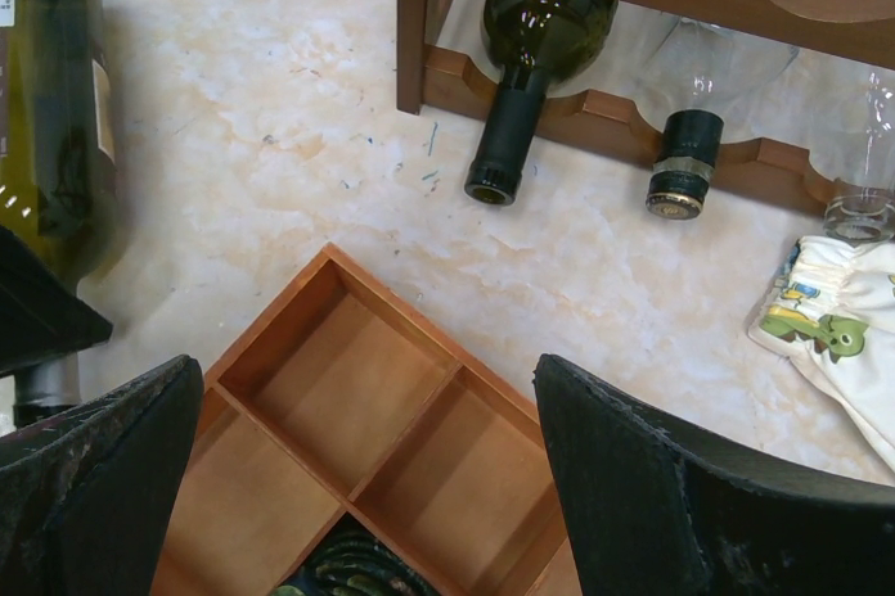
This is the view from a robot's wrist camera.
On the screen, which way vertically is the wine rack at column 866, row 27 from the patterned cloth at column 842, row 316? Up or down? -> up
left or right: which way does the bottle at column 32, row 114 go to reach the wine rack at column 866, row 27? -> right
Direction in the image for moving the patterned cloth at column 842, row 316 to the bottle? Answer up or down. -> up
Hey, if someone wanted to slide the patterned cloth at column 842, row 316 so it lines up with the gripper, would they push it right or left in the photo? -> left
